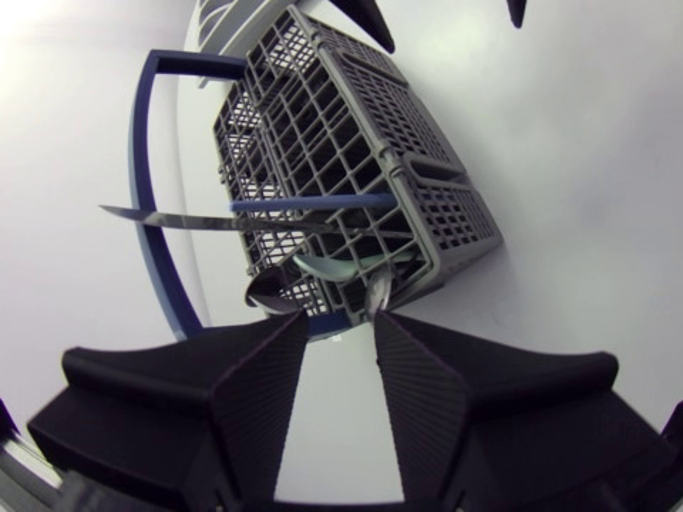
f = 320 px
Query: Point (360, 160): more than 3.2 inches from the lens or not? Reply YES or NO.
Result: YES
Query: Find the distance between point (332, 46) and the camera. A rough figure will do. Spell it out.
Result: Seven inches
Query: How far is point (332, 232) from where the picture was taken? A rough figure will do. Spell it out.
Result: Seven inches
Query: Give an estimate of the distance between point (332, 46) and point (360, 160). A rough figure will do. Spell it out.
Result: Four inches
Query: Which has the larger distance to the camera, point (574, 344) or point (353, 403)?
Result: Point (353, 403)
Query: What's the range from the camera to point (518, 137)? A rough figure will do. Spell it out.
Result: Eight inches
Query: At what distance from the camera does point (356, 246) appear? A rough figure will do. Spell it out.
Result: Seven inches
